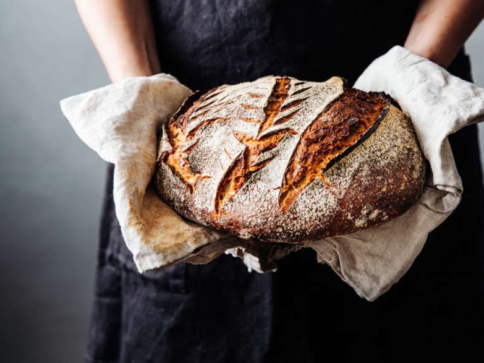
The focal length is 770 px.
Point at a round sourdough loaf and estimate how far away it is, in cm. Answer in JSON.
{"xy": [290, 159], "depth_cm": 80.3}
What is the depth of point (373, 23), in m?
1.063
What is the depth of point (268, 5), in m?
1.039
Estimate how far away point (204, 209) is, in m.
0.823
